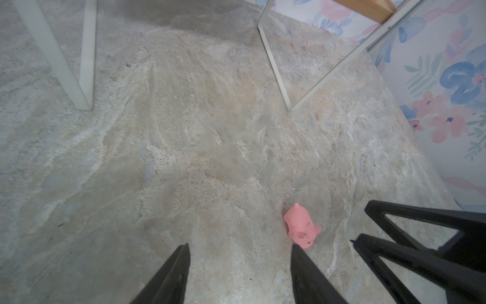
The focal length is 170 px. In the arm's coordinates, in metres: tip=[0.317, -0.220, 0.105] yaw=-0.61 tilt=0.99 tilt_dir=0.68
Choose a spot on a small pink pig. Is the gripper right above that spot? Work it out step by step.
Small pink pig: at (302, 230)
Going straight down, the gripper lands at: (204, 248)
Offset right in the image ~ 0.113 m
Offset up in the image ~ 0.017 m
Image right, in the arm's axes = (cos(yaw), sin(yaw)) = (cos(-0.61), sin(-0.61)) = (0.820, -0.573)
Image up, in the arm's axes = (-sin(yaw), cos(yaw)) = (0.573, 0.820)
Move = offset right * image right + offset up * image up = 0.113 * (0.820, -0.573) + 0.017 * (0.573, 0.820) = (0.102, -0.051) m
Goal = tip + move = (0.317, -0.220) + (0.102, -0.051) = (0.419, -0.271) m
Distance to move = sqrt(0.102**2 + (-0.051)**2) = 0.114 m
Lined up (within 0.02 m)? 0.114 >= 0.02, so no
